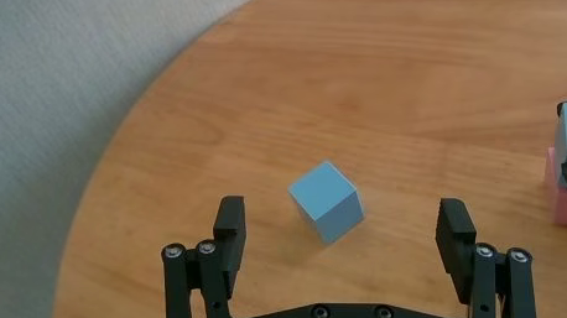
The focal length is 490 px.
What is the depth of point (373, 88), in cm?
37.7
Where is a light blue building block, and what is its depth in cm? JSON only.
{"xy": [326, 198], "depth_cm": 27.7}
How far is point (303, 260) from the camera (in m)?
0.286
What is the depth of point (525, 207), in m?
0.275
